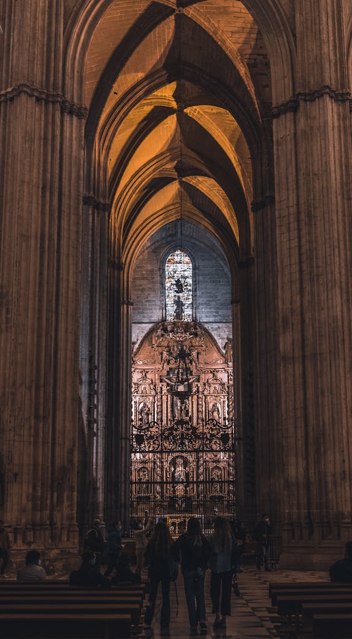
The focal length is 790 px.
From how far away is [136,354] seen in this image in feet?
132

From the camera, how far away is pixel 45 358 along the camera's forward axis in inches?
595

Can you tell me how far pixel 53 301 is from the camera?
15484 millimetres

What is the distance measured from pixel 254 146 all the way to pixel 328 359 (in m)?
11.8

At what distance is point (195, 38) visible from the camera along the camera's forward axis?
25.3m

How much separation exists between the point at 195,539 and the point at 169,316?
1300 inches

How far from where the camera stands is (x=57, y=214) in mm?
15938

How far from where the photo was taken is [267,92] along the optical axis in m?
24.8

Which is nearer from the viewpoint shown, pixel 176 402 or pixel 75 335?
pixel 75 335

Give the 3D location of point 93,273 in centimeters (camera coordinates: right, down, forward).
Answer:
(-259, -144, 2478)

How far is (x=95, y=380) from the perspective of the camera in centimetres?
2381

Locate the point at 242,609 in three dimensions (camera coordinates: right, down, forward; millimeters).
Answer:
(856, 3731, 10195)

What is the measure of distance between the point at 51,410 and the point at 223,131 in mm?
18009

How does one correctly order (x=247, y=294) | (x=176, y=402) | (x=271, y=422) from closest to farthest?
(x=271, y=422)
(x=247, y=294)
(x=176, y=402)

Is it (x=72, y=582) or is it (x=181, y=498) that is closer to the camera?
(x=72, y=582)

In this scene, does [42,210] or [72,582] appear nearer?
[72,582]

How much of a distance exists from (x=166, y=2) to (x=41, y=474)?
49.9 ft

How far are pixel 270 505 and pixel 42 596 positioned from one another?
17.3 m

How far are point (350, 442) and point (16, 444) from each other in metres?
6.24

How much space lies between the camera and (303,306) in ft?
52.0

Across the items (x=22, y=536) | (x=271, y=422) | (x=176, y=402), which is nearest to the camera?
(x=22, y=536)

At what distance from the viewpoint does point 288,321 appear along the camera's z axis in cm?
1598

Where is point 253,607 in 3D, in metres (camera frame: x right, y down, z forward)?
(1.00, 3.75, 10.32)
